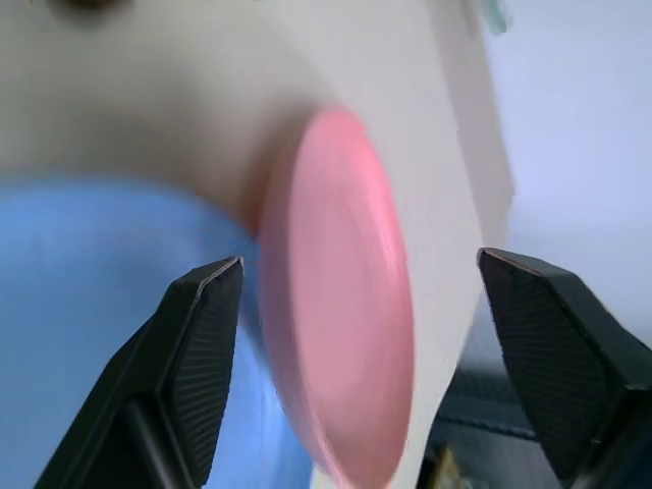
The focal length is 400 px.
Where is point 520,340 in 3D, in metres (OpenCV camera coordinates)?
(0.042, 0.021, 0.084)

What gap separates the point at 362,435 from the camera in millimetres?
216

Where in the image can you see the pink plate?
(340, 307)

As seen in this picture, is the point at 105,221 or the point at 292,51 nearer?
the point at 105,221

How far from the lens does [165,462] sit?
0.061 meters

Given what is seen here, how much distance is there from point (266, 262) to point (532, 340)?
0.093m

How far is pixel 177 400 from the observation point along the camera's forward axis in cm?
6.1

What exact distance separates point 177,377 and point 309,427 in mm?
93

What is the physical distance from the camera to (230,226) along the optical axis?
6.86 inches

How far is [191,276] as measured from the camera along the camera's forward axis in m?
0.081

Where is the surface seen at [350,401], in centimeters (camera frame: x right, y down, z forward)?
(1.8, 9.1, 23.0)

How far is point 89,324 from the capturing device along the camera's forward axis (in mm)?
131

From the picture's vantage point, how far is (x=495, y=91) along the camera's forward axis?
66.2 centimetres

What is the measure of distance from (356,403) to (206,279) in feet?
0.588

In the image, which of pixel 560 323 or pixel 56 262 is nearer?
pixel 560 323

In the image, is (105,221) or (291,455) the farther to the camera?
(291,455)

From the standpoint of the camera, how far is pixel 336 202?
250 mm
